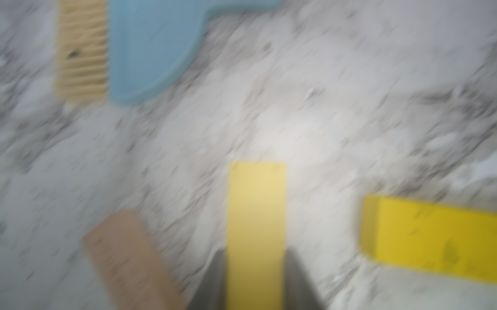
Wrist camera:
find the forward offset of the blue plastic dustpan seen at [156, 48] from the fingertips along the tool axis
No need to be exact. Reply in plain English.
The forward distance from the fingertips along the approach axis to the blue plastic dustpan seen at [156, 48] is 7 centimeters.
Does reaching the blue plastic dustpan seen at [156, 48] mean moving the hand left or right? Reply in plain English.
Aligning the TCP with the blue plastic dustpan seen at [156, 48] requires a shift to the left.
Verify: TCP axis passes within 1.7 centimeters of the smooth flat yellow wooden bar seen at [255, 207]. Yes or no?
no
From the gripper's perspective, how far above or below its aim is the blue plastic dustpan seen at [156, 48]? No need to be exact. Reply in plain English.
The end-effector-frame vertical offset from the gripper line to the blue plastic dustpan seen at [156, 48] comes out to 10 centimeters up.
